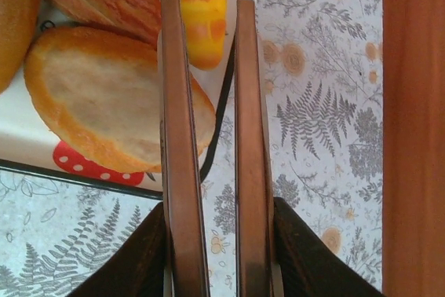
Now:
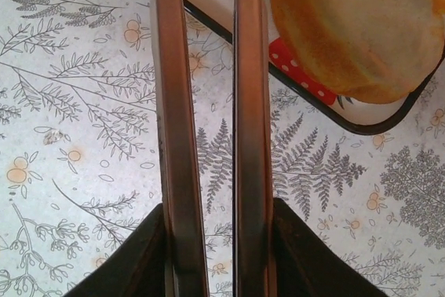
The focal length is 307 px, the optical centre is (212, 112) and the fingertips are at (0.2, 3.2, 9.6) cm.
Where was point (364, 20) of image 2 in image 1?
[126, 117]
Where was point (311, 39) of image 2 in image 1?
[84, 143]
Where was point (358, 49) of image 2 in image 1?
[130, 143]
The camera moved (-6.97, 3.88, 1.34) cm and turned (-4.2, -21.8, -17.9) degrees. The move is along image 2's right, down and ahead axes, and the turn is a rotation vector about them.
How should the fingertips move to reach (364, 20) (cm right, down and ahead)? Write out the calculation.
In image 1: (126, 117)
Lens distortion: small
Without the rotation = (126, 117) rotated by (4.2, 21.8, 17.9) degrees = (249, 87)
Shift in x = 249 − 364 = -115 px
Pixels from centre = 249 − 212 = 37 px
Depth = (focal length × move right − pixels from centre × move ahead) ÷ shift = (307 × (-6.97) − 37 × 1.34) ÷ (-115) = (-2139.79 − 49.58) ÷ (-115) = -2189.37 ÷ (-115) = 19.0 cm
Right of the camera = (x − centre x) × depth ÷ focal length = (364 − 212) × 19.0 ÷ 307 = 9.4 cm
Down from the camera = (y − centre y) × depth ÷ focal length = (20 − 112) × 19.0 ÷ 307 = -5.7 cm
From the fingertips = (right, down, depth) − fingertips = (9.4, -5.7, 19.0) − (0.2, 3.2, 9.6) = (9.2, -8.9, 9.4) cm
Would the fingertips close on that exact spot? no
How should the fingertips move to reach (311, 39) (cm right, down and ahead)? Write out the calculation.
In image 1: (84, 143)
Lens distortion: small
Without the rotation = (84, 143) rotated by (4.2, 21.8, 17.9) degrees = (206, 99)
Shift in x = 206 − 311 = -105 px
Pixels from centre = 206 − 212 = -6 px
Depth = (focal length × move right − pixels from centre × move ahead) ÷ shift = (307 × (-6.97) − (-6) × 1.34) ÷ (-105) = (-2139.79 − (-8.04)) ÷ (-105) = -2131.75 ÷ (-105) = 20.3 cm
Right of the camera = (x − centre x) × depth ÷ focal length = (311 − 212) × 20.3 ÷ 307 = 6.5 cm
Down from the camera = (y − centre y) × depth ÷ focal length = (39 − 112) × 20.3 ÷ 307 = -4.8 cm
From the fingertips = (right, down, depth) − fingertips = (6.5, -4.8, 20.3) − (0.2, 3.2, 9.6) = (6.3, -8.0, 10.7) cm
Would the fingertips close on that exact spot? no
